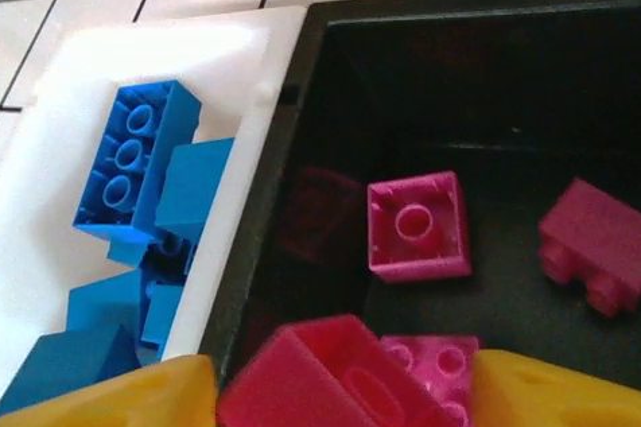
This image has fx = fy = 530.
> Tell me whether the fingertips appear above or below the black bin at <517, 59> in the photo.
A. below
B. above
A
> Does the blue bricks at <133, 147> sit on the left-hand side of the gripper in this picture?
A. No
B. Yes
B
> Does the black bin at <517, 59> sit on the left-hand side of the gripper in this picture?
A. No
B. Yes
A
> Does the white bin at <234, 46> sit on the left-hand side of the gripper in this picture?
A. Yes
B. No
A
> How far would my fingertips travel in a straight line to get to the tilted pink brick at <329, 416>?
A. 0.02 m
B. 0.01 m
B
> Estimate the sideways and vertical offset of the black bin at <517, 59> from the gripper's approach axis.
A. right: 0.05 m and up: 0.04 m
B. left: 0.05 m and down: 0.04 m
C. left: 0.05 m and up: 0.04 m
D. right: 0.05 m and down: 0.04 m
A
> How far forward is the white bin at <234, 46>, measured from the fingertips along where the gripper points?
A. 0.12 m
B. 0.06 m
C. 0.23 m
A
